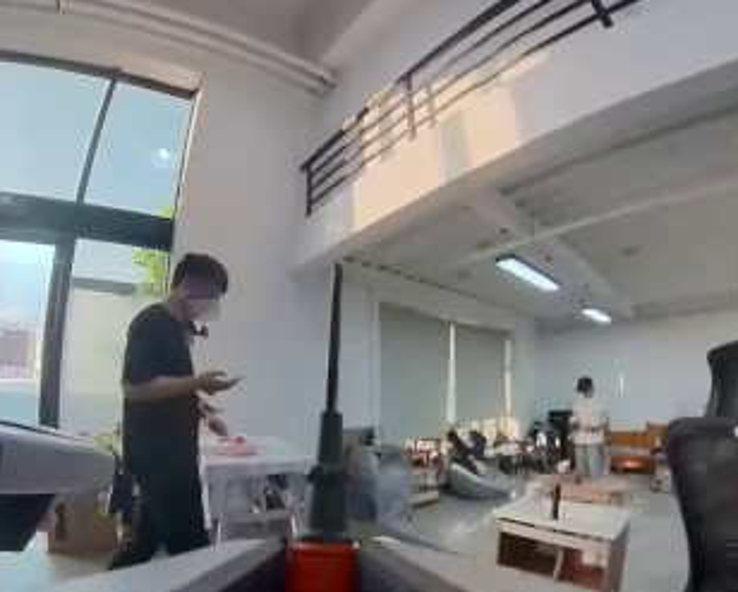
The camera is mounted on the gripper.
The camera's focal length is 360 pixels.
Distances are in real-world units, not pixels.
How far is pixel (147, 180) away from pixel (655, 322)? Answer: Around 708 centimeters.
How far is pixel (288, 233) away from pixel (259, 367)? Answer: Around 151 centimeters.
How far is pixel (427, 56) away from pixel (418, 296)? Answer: Around 305 centimeters.
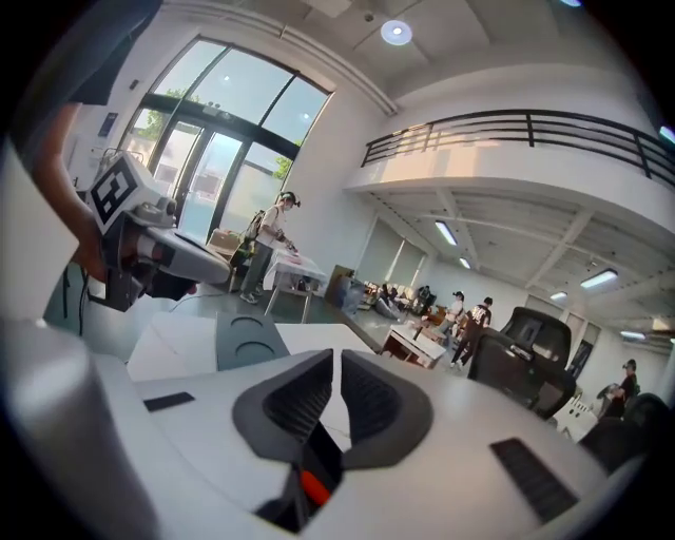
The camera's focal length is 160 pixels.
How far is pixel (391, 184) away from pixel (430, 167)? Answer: Around 73 centimeters.
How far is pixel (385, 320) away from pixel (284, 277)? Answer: Around 371 centimeters.
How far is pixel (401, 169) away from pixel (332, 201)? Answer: Around 164 centimeters.
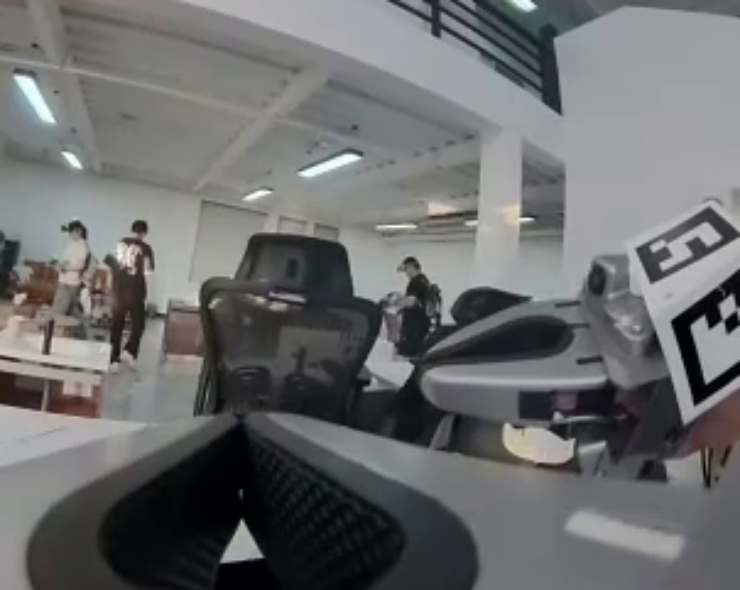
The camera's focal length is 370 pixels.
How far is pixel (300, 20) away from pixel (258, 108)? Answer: Around 159 centimeters.
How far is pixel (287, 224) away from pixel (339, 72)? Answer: Around 322 centimeters.
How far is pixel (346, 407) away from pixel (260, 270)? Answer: Around 56 centimeters.
